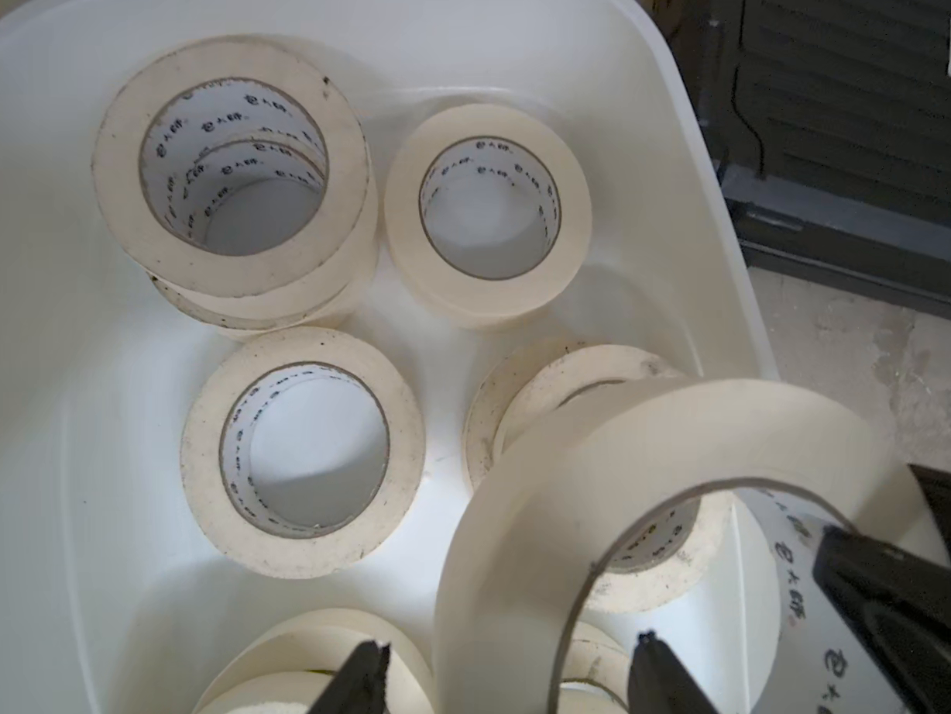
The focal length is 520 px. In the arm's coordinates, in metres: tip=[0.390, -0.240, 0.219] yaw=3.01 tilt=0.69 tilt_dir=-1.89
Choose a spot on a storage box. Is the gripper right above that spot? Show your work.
Storage box: at (14, 419)
Where the gripper would land: (518, 672)
Offset right in the image ≈ -0.184 m
Offset up in the image ≈ 0.056 m
Image right, in the arm's axes = (cos(yaw), sin(yaw)) = (cos(3.01), sin(3.01)) = (-0.991, 0.131)
Image up, in the arm's axes = (-sin(yaw), cos(yaw)) = (-0.131, -0.991)
Move = offset right · image right + offset up · image up = -0.184 · (-0.991, 0.131) + 0.056 · (-0.131, -0.991) = (0.175, -0.080) m
Goal = tip + move = (0.390, -0.240) + (0.175, -0.080) = (0.565, -0.320) m
Length of the move = √(0.175² + (-0.080)²) = 0.192 m
Lined up (within 0.02 m)? 0.192 ≥ 0.02, so no
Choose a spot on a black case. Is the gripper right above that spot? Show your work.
Black case: at (945, 163)
Where the gripper would land: (518, 672)
Offset right in the image ≈ 0.266 m
Offset up in the image ≈ 0.202 m
Image right, in the arm's axes = (cos(yaw), sin(yaw)) = (cos(3.01), sin(3.01)) = (-0.991, 0.131)
Image up, in the arm's axes = (-sin(yaw), cos(yaw)) = (-0.131, -0.991)
Move = offset right · image right + offset up · image up = 0.266 · (-0.991, 0.131) + 0.202 · (-0.131, -0.991) = (-0.290, -0.165) m
Goal = tip + move = (0.390, -0.240) + (-0.290, -0.165) = (0.100, -0.405) m
Length of the move = √((-0.290)² + (-0.165)²) = 0.334 m
Lined up (within 0.02 m)? 0.334 ≥ 0.02, so no
